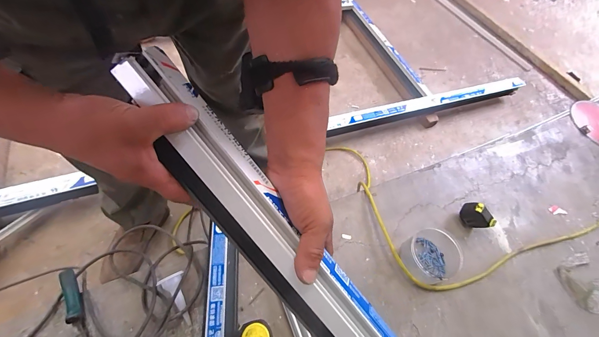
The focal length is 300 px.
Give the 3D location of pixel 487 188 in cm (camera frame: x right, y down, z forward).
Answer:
(51.6, 5.4, 82.3)

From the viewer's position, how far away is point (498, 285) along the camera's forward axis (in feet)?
2.175

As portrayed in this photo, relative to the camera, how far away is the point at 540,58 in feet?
5.820

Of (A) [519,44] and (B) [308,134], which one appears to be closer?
(B) [308,134]

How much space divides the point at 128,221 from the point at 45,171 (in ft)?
1.275

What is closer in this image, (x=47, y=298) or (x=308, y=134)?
(x=308, y=134)

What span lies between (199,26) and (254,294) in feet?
1.655

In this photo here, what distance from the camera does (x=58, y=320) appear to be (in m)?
0.520

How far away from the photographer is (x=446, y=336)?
595mm

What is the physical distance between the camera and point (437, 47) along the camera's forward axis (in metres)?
1.706

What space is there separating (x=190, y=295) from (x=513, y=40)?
224.0 centimetres

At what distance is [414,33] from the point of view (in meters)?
1.764

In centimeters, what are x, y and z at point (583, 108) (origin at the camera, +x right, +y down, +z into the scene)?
(103.1, -21.9, 108.4)

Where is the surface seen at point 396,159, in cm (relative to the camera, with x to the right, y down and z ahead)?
(38.7, -3.4, 118.9)

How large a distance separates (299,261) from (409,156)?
40.49 inches

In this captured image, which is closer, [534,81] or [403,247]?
[403,247]

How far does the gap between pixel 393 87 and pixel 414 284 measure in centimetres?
99.8

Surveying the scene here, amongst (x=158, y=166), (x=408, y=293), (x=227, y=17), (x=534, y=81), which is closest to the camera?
(x=158, y=166)

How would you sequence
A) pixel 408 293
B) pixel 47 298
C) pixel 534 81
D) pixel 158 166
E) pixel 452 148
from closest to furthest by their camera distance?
pixel 158 166 < pixel 408 293 < pixel 47 298 < pixel 452 148 < pixel 534 81

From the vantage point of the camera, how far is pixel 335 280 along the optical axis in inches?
12.48

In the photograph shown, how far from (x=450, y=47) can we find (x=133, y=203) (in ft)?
6.093

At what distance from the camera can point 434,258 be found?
0.674 m

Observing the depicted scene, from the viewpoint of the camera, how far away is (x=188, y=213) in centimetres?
94.7
